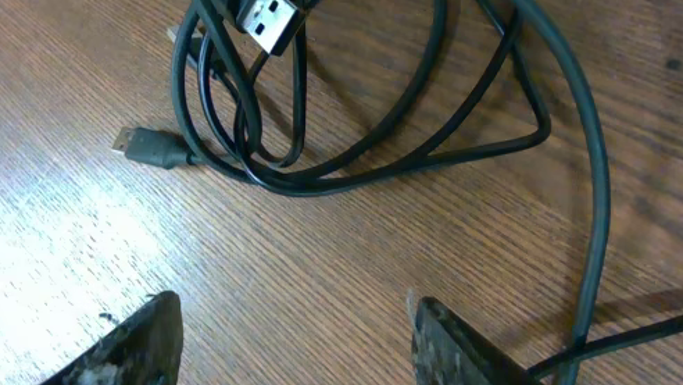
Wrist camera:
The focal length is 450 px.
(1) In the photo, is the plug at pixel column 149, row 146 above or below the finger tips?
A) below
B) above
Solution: B
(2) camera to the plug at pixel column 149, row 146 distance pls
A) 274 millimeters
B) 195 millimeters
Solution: B
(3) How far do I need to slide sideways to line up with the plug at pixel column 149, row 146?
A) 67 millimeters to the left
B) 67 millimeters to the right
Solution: A
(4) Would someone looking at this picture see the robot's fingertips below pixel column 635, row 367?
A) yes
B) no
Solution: B
